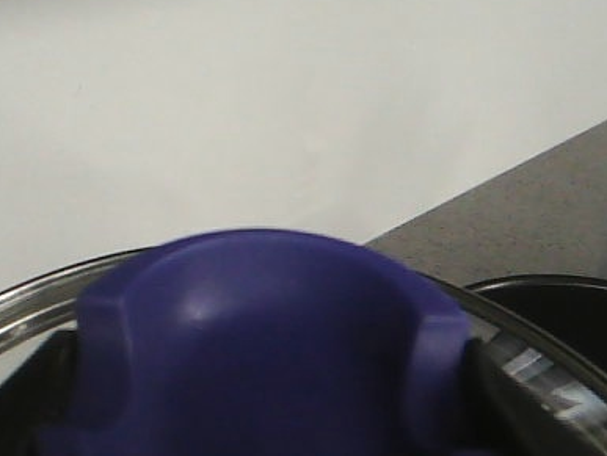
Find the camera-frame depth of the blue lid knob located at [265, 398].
11 cm
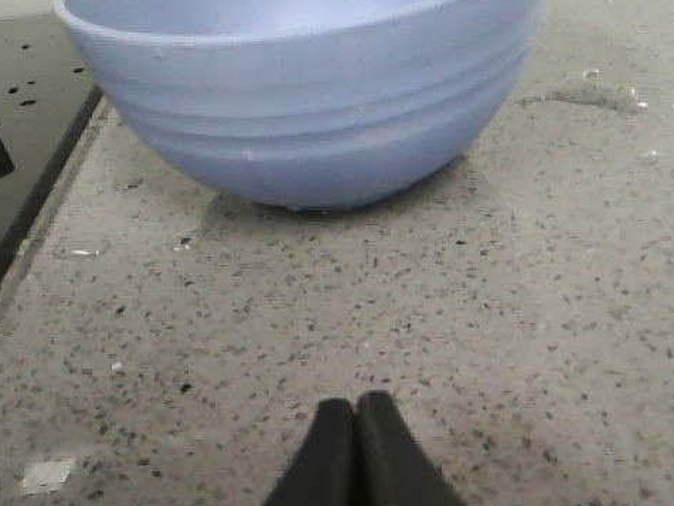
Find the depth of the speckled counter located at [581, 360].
17 cm
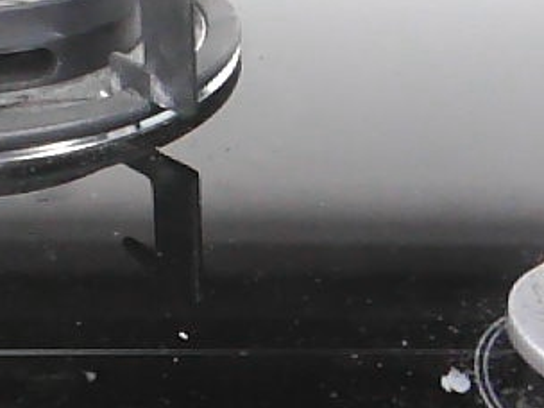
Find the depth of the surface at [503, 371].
19 cm
